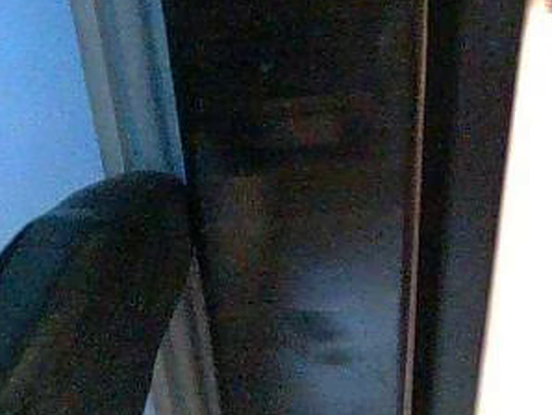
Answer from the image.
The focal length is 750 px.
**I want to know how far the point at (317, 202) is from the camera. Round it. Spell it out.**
Ten centimetres

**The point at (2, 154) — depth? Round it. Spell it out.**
Ten centimetres

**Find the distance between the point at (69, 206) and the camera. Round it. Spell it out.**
Eight centimetres

